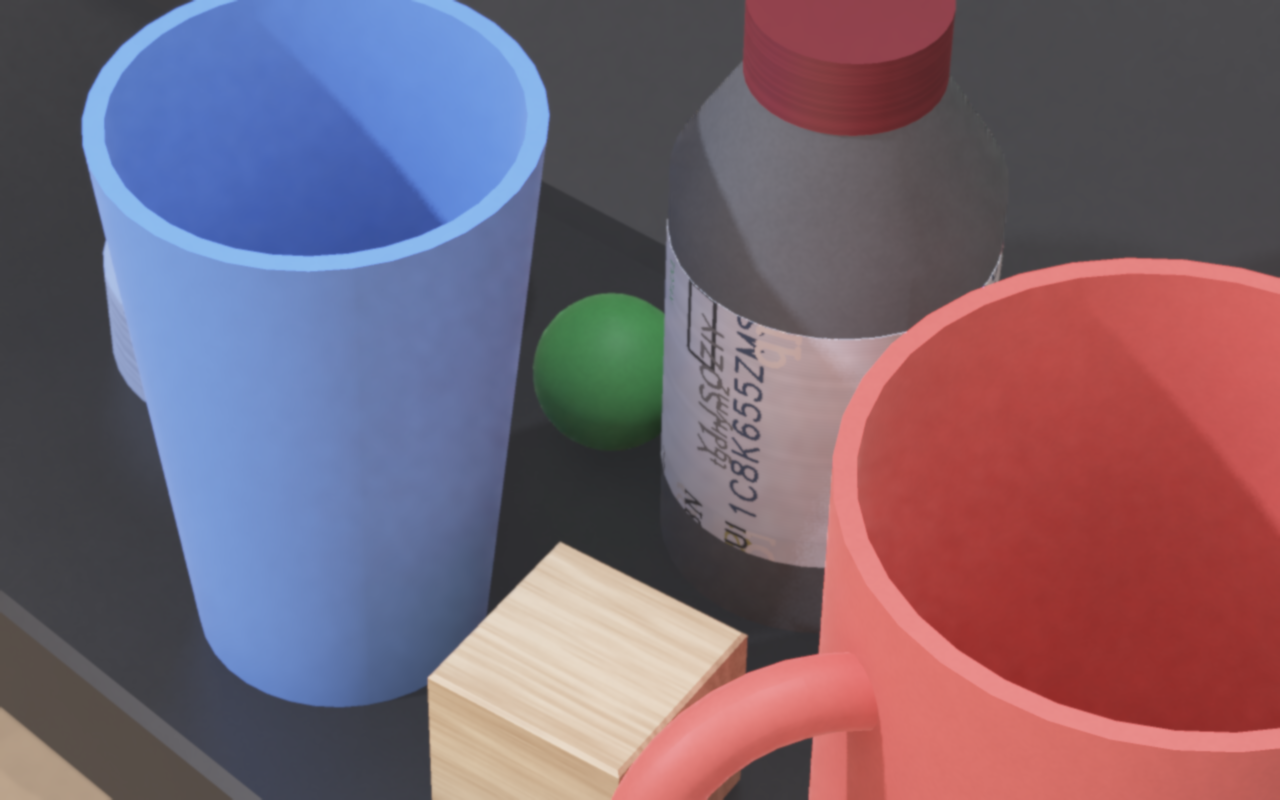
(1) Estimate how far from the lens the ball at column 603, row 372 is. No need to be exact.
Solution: I'd say 60 centimetres.
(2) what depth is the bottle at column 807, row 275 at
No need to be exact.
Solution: It's about 54 centimetres away.
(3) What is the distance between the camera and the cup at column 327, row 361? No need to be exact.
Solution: It's 51 centimetres away.
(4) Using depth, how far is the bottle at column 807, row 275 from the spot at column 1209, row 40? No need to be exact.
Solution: Roughly 18 centimetres.
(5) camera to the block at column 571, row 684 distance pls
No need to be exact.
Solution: I'd say 53 centimetres.
